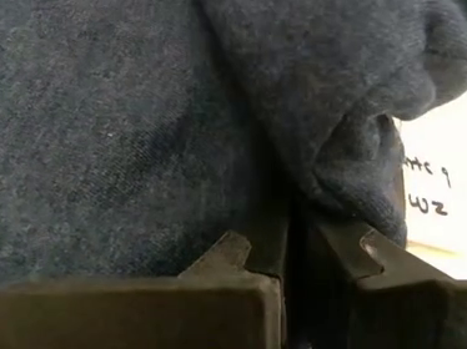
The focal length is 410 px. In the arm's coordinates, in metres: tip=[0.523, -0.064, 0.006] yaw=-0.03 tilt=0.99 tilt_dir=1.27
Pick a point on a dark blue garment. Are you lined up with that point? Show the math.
Dark blue garment: pixel (337, 193)
Spot straight below the gripper: (288, 198)
Gap right in the picture: about -0.004 m
Gap up in the picture: about -0.011 m
Picture right, in the arm's axes = (cos(yaw), sin(yaw)) = (cos(-0.03), sin(-0.03)) = (1.000, -0.030)
Picture up, in the arm's axes = (-sin(yaw), cos(yaw)) = (0.030, 1.000)
Move = gap right * picture right + gap up * picture up = -0.004 * (1.000, -0.030) + (-0.011) * (0.030, 1.000) = (-0.004, -0.011) m
Target = tip + move = (0.523, -0.064) + (-0.004, -0.011) = (0.519, -0.075) m
Distance to move = sqrt((-0.004)^2 + (-0.011)^2) = 0.012 m
Lined up (within 0.02 m)? 0.012 < 0.02, so yes
